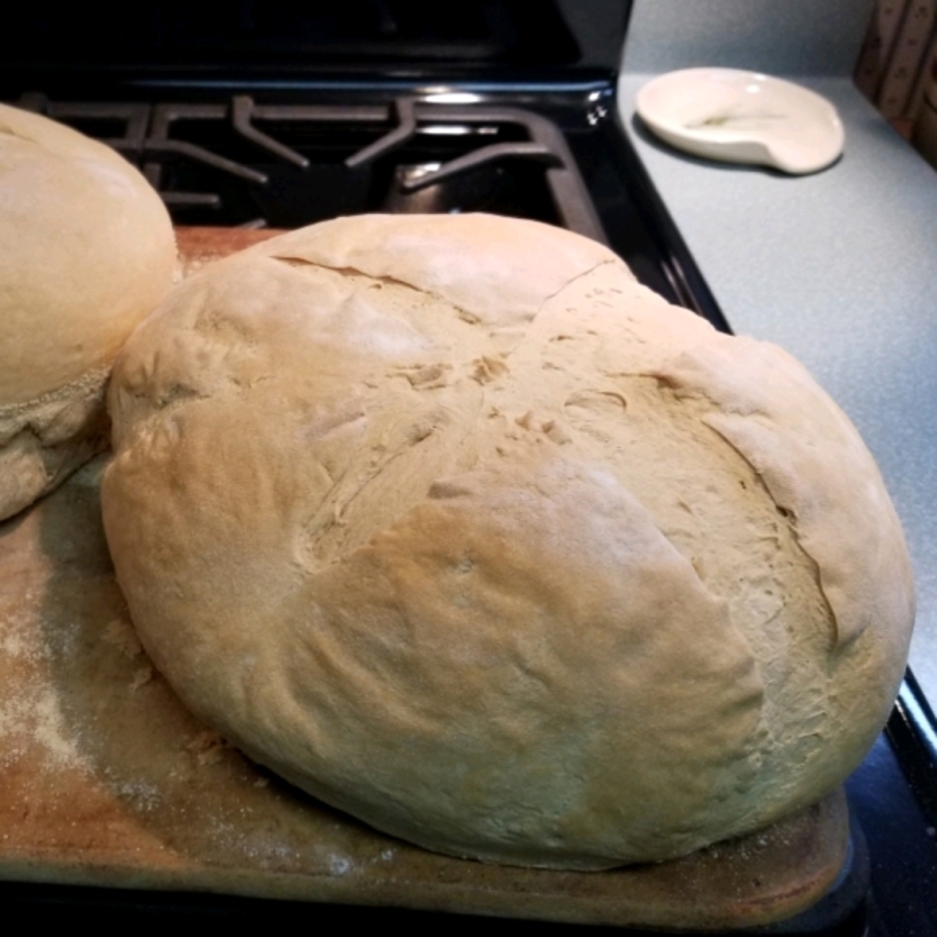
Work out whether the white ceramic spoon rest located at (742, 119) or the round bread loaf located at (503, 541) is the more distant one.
The white ceramic spoon rest.
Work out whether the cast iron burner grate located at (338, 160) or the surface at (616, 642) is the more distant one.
The cast iron burner grate located at (338, 160).
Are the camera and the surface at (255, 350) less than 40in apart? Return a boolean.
True
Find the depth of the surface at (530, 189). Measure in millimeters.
Roughly 727mm.
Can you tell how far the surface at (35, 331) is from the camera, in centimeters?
Roughly 52.5cm.
